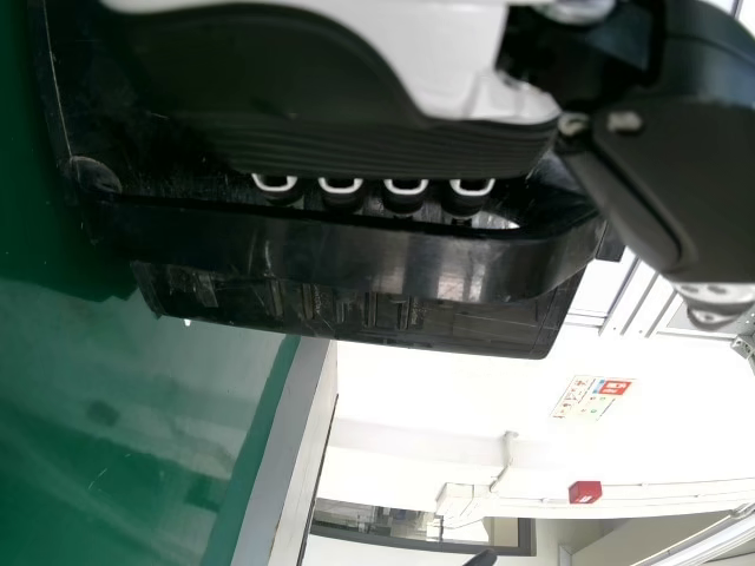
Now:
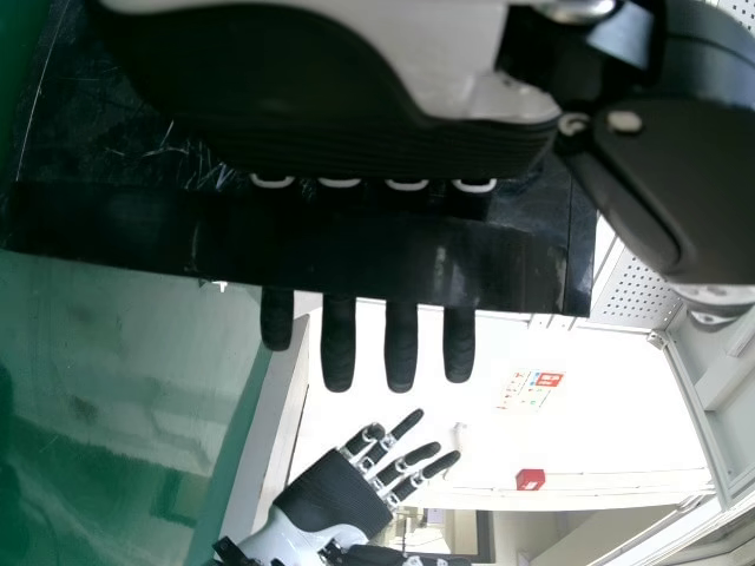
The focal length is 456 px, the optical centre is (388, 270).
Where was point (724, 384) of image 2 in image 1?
out of view
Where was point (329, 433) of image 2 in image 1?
[366, 444]
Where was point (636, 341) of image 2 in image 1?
[718, 348]
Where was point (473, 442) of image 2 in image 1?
[525, 452]
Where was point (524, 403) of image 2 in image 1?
[584, 412]
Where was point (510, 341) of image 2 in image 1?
[574, 346]
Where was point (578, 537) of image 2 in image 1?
[623, 535]
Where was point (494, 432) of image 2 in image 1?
[548, 441]
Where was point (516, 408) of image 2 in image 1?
[574, 417]
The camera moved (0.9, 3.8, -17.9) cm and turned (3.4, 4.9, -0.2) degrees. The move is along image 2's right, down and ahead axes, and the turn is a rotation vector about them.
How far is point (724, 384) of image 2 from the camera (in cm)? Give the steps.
Same point in image 1: out of view, so can't triangulate
Depth: about 74.0 cm
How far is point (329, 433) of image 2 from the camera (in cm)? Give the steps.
Same point in image 1: (366, 444)
Lens distortion: too large to triangulate
Depth: about 132.8 cm
